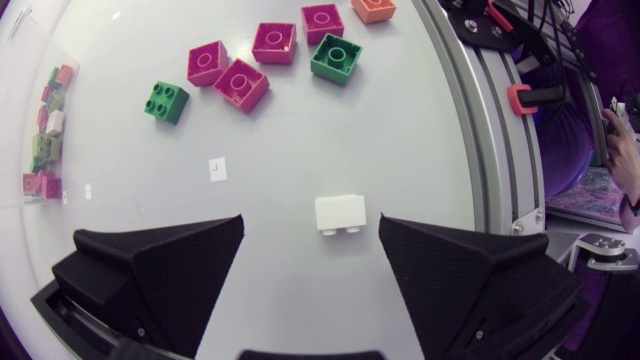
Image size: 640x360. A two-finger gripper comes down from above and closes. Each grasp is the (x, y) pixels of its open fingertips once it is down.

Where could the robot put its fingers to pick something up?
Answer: [[335, 180], [337, 243]]

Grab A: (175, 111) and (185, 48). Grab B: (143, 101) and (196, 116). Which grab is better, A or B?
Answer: B

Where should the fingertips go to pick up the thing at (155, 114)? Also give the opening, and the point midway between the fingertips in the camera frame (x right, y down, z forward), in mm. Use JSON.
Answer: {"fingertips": [[160, 79], [180, 136]], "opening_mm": 71, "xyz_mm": [-131, -53, 176]}

